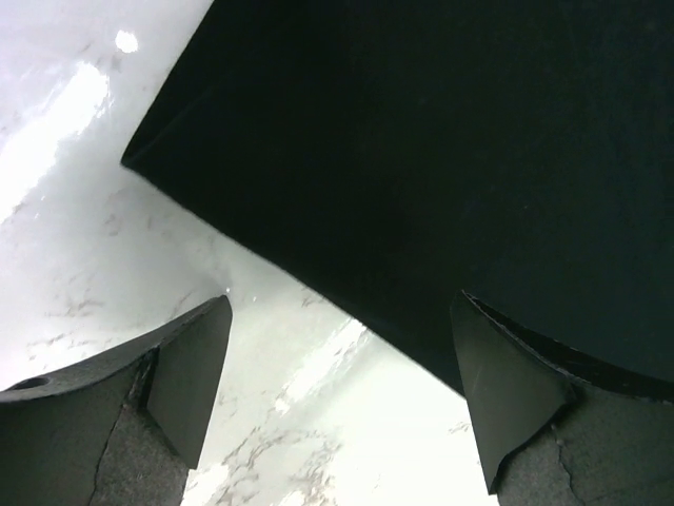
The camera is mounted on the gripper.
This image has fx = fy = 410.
Looking at this photo, what's the depth of the surface at x=149, y=216?
13.1 cm
Can you tell how far the surface at x=467, y=166 is from the camera?
16.6 cm
Depth estimate for the surface at x=380, y=111, please.
14.4 cm
which of the surface at x=134, y=406 and the surface at x=480, y=413 does the camera see from farther away
the surface at x=480, y=413
Is the camera more than 7 cm away from the surface at x=52, y=300? True or false?
true
